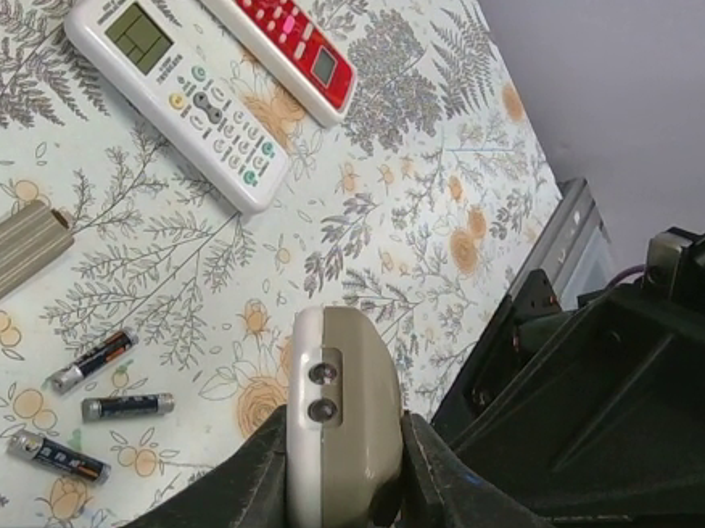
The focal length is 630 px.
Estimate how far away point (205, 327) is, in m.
0.338
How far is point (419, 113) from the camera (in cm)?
52.1
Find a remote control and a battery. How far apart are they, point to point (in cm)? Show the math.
Remote control: at (118, 28), depth ≈ 30.1 cm
Battery: at (32, 446), depth ≈ 25.7 cm
Gap across the image ≈ 19.5 cm
Depth gap = 30.1 - 25.7 = 4.4 cm
Total distance = sqrt(gap across the image^2 + depth gap^2) = sqrt(19.5^2 + 4.4^2) = 20.0 cm
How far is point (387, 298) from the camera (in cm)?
45.5
